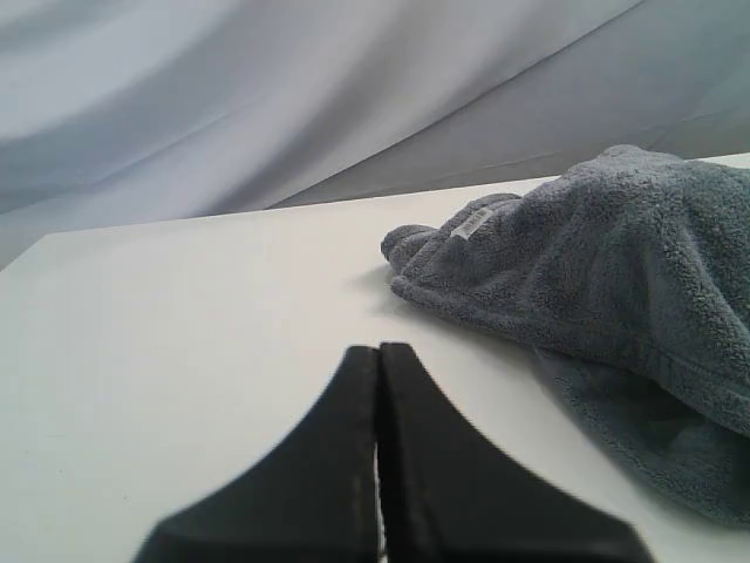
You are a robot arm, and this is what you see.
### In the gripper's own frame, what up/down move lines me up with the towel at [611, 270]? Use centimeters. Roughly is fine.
You'd move 5 centimetres down.

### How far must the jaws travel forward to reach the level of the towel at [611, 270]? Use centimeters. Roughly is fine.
Approx. 21 centimetres.

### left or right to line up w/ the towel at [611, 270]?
It's right for the towel at [611, 270].

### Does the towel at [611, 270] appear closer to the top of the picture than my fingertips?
Yes.

